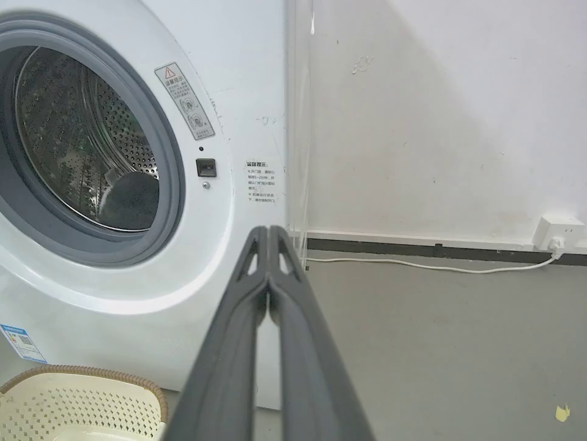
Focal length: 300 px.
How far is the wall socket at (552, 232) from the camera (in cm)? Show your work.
Physical size: about 11.3 cm
Opposite edges: (536, 231), (581, 236)
Apparent size = sqrt((581 - 536)^2 + (236 - 231)^2) = 45 px
Depth = focal length * physical size / apparent size = 300 * 11.3 / 45 = 75.3 cm
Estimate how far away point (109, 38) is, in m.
0.300
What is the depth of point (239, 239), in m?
0.360
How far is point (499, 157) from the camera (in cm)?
74.0
